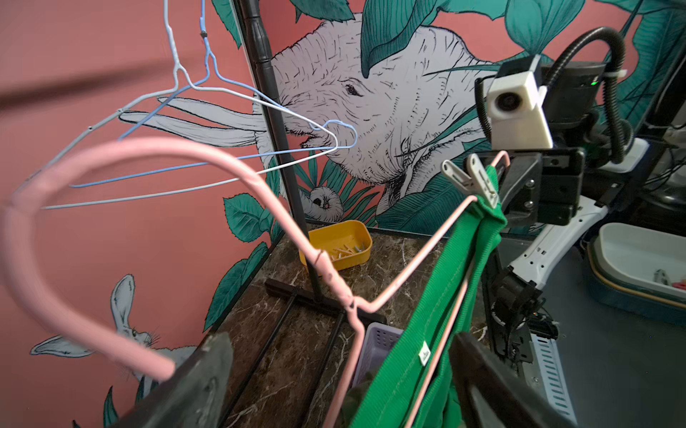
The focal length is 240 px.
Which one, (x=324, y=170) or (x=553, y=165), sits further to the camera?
(x=324, y=170)

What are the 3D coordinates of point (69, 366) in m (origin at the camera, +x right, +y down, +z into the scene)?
(-0.492, 0.274, 0.441)

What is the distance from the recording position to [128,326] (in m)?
0.527

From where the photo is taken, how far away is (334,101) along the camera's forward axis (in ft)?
2.548

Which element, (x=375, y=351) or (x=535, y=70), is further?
(x=375, y=351)

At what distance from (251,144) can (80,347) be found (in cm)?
62.2

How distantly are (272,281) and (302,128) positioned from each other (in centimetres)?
51.1

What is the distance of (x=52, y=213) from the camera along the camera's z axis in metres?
0.412

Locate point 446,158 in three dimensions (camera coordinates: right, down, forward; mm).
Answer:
(340, -143, 751)

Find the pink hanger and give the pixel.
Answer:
(129, 147)

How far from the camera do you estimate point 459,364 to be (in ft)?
0.291

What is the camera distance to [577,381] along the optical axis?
49.5cm

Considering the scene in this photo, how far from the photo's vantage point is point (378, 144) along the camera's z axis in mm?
804

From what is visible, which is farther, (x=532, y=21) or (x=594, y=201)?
(x=532, y=21)

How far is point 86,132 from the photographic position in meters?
0.444

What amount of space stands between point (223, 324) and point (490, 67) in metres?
0.963

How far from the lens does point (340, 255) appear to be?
834 millimetres

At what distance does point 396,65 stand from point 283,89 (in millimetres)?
378
